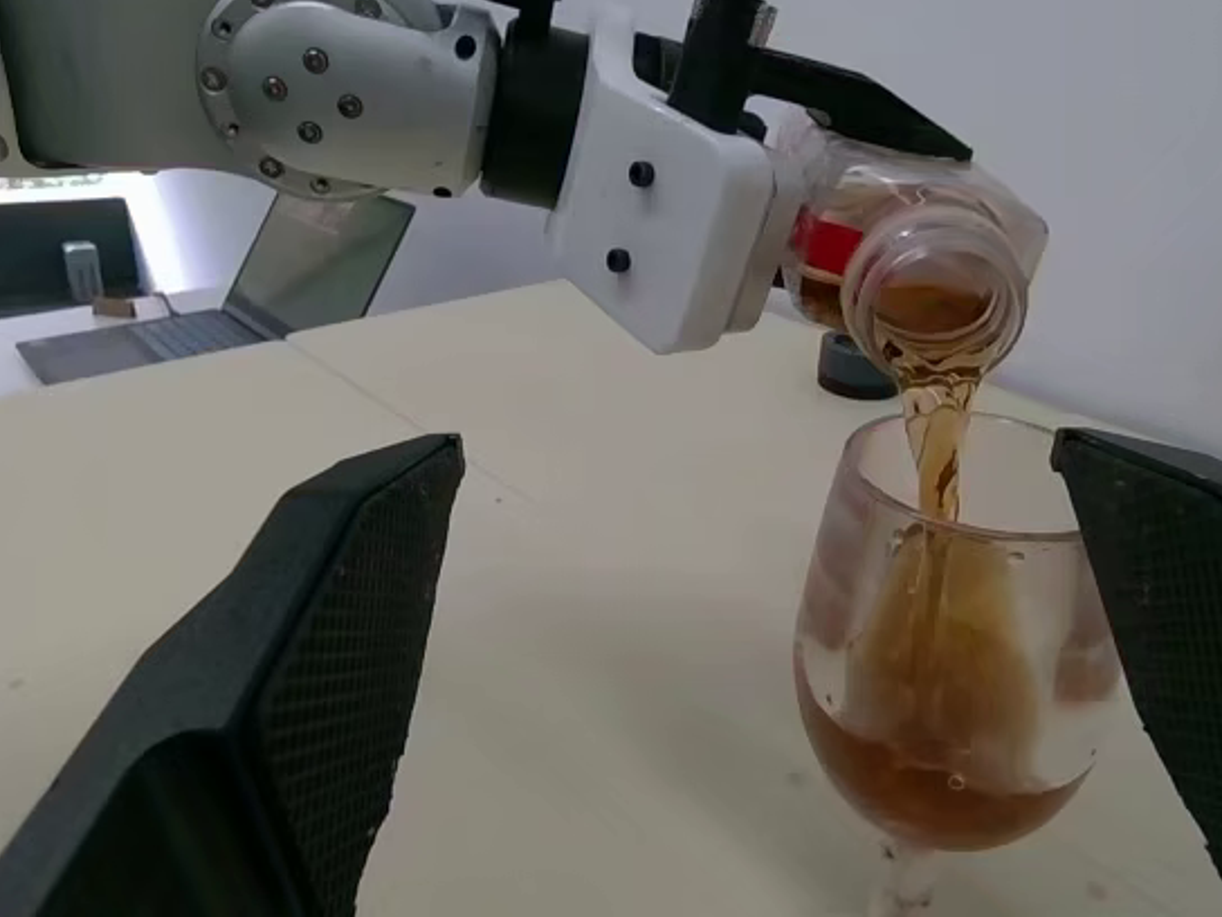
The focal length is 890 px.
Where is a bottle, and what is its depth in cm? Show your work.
Position in the image: (915, 255)
Opposite edges: (794, 227), (1025, 295)
Span in the image = sqrt((1025 - 794)^2 + (295 - 227)^2) = 241 px
Actual span: about 5.5 cm
Distance from the camera = focal length * actual span / span in the image = 890 * 5.5 / 241 = 20.3 cm
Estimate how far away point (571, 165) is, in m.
0.219
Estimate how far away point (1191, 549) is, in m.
0.078
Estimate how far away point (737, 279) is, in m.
0.198
